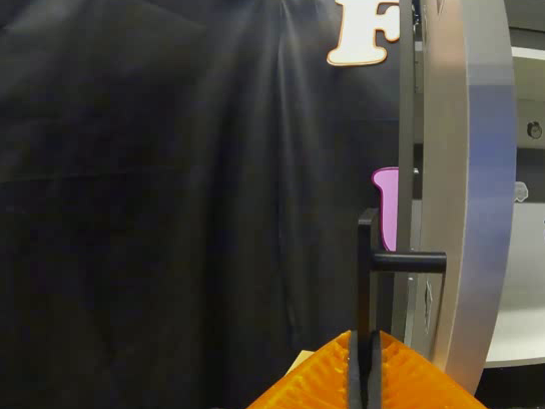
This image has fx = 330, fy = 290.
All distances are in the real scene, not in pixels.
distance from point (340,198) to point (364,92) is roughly 36.7 centimeters
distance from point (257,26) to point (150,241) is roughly 72.2 centimeters
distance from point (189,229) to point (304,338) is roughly 68.2 centimeters
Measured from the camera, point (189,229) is 68.0 centimeters away.
